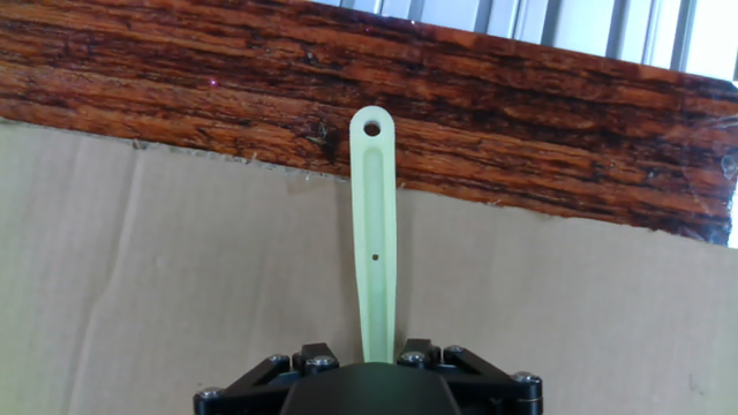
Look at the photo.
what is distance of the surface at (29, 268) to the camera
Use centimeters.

Measured from the camera, the surface at (29, 268) is 28.3 centimeters away.

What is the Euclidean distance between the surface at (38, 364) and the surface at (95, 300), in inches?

The 3D distance between the surface at (38, 364) and the surface at (95, 300) comes to 1.8 inches.

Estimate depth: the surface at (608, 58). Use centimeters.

Measured from the camera, the surface at (608, 58) is 30.7 centimeters away.

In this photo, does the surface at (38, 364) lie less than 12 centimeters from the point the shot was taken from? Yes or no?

no

